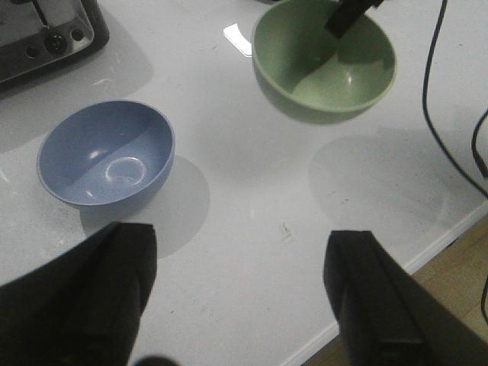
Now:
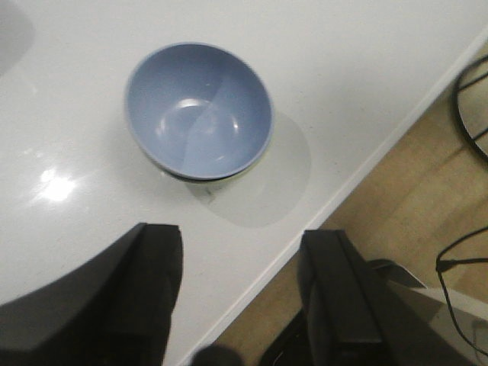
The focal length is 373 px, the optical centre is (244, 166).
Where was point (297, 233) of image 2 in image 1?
hidden
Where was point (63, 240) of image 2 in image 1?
hidden
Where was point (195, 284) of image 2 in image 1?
[263, 319]
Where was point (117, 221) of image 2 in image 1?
[193, 241]
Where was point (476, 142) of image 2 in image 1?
out of view
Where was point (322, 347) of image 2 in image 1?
on the gripper
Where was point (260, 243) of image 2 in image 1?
hidden
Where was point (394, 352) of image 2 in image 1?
on the gripper
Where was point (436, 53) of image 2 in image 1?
out of view
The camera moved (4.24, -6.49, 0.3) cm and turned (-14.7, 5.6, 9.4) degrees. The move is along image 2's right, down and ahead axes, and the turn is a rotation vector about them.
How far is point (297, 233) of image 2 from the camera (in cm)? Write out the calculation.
In image 1: hidden, so can't triangulate
Estimated depth ≈ 36.2 cm
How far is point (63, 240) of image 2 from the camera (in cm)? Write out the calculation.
In image 1: hidden, so can't triangulate
Estimated depth ≈ 35.9 cm
